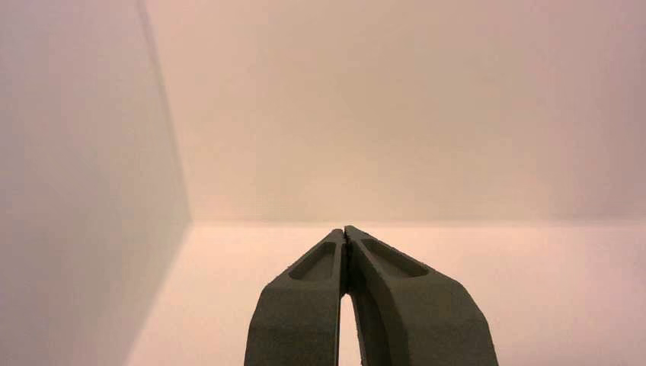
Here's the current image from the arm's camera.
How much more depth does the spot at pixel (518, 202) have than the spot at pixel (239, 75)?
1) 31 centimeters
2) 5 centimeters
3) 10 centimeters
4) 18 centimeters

3

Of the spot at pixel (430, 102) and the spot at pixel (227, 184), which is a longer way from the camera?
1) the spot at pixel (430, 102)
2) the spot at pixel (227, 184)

2

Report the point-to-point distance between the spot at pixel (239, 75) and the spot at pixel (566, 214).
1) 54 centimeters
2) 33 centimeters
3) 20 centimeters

1

